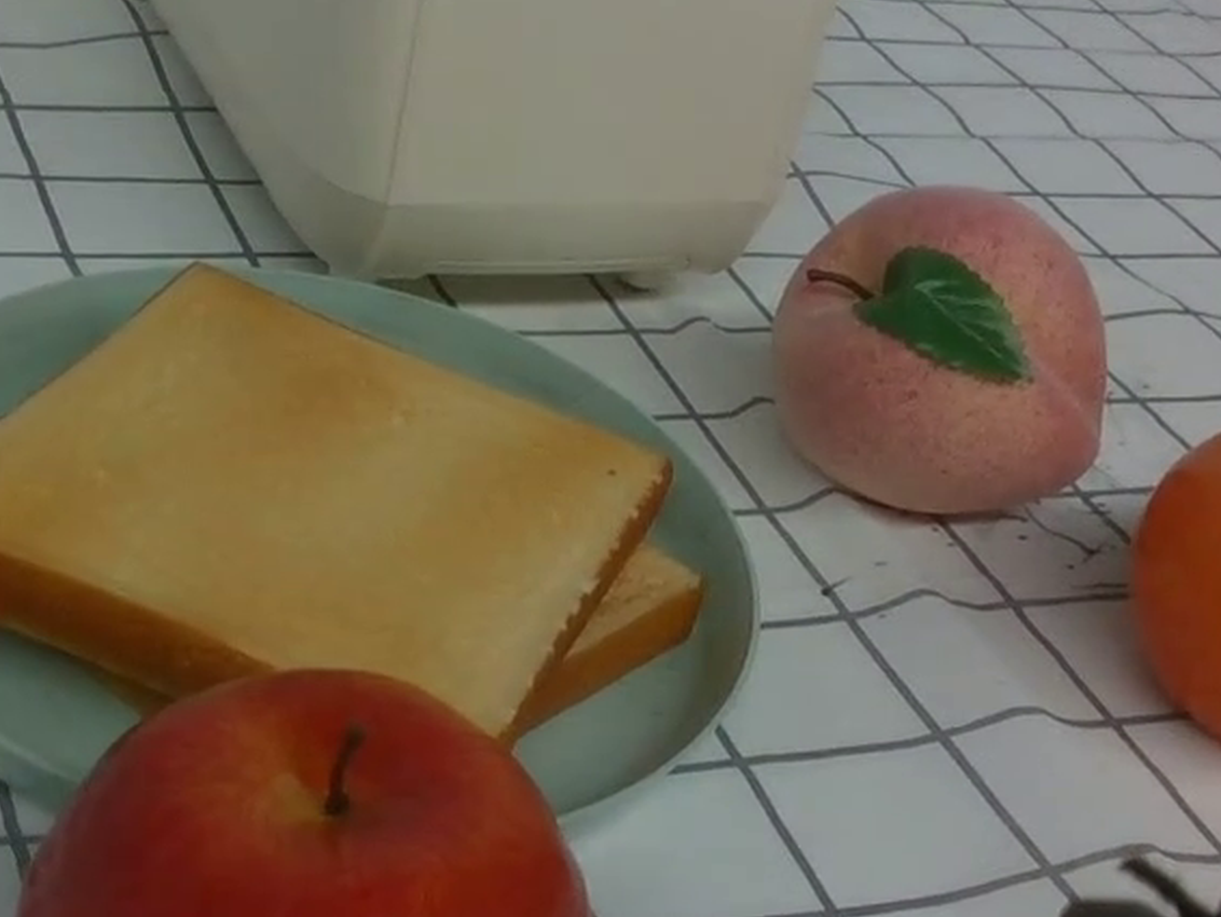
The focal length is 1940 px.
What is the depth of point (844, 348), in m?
0.448
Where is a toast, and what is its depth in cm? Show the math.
Position in the image: (268, 486)
Edge pixels: (1, 418), (633, 668)
Apparent size = √((633 - 1)² + (668 - 418)²) = 680 px
Actual size ≈ 13.4 cm
Depth = focal length · actual size / apparent size = 1940 · 13.4 / 680 = 38.2 cm
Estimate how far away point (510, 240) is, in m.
0.485
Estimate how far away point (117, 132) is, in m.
0.559
